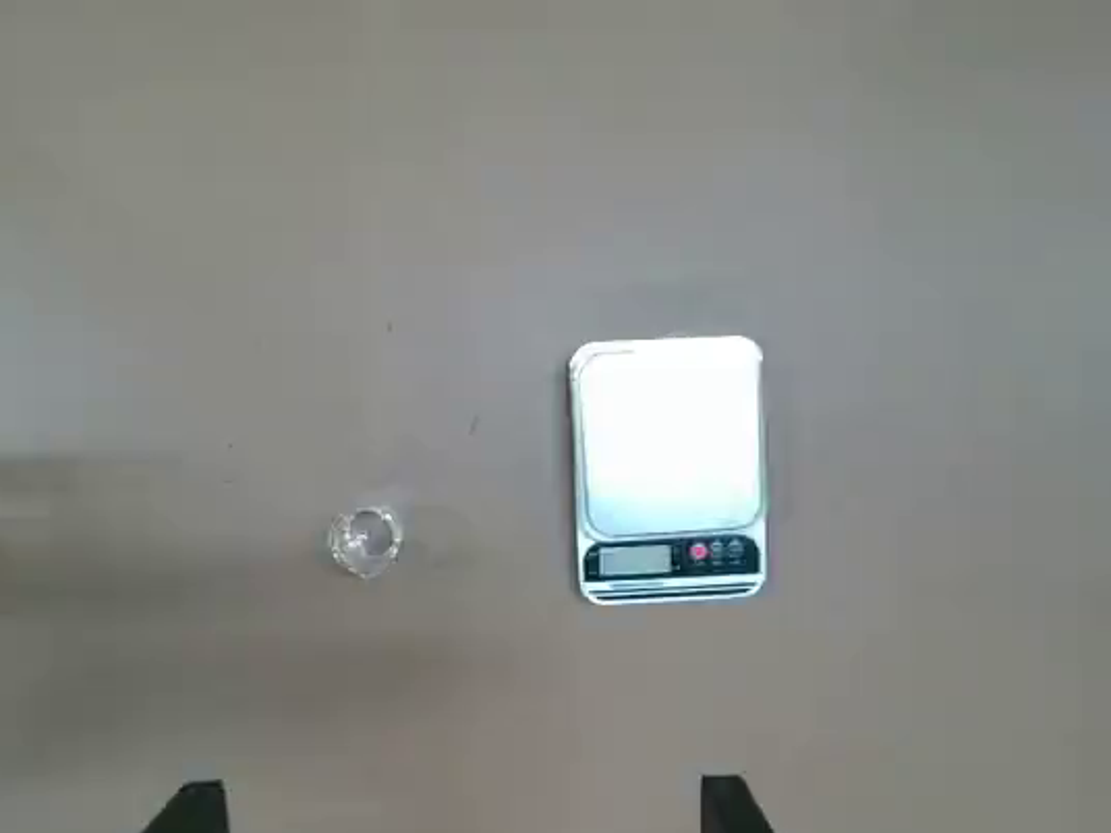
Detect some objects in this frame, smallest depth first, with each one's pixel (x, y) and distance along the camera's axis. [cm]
silver digital scale: [670, 436], 60.4 cm
clear glass cup: [365, 541], 64.0 cm

